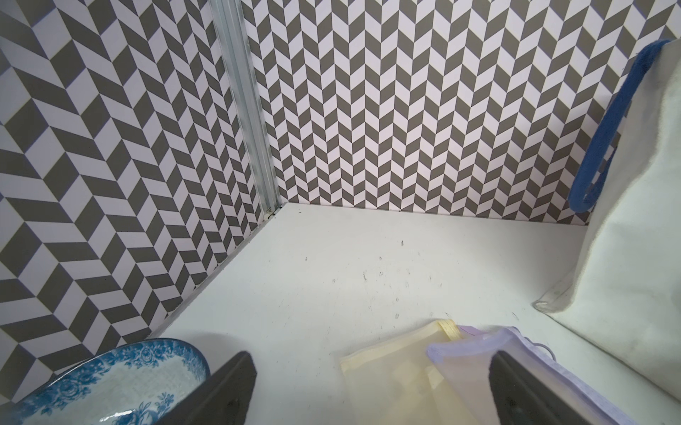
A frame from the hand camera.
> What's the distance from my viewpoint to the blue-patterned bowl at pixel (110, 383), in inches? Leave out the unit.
7.1
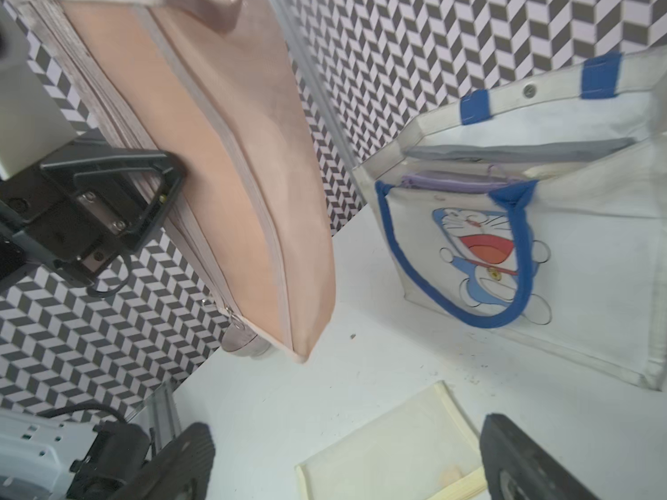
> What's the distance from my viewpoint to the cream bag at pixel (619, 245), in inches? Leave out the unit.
9.2
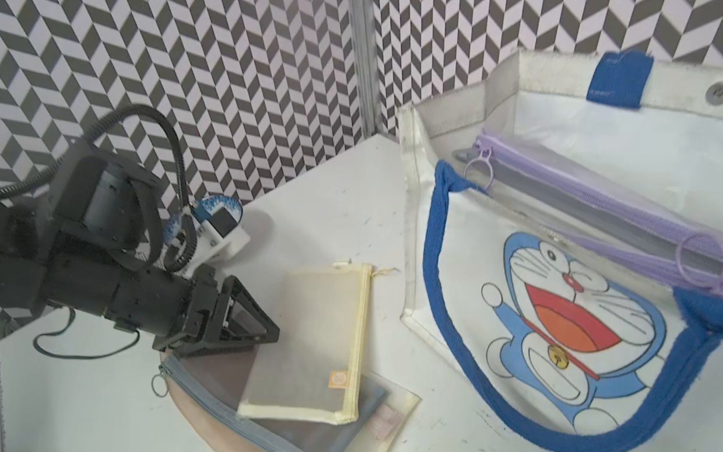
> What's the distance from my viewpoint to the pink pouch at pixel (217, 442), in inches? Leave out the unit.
14.2
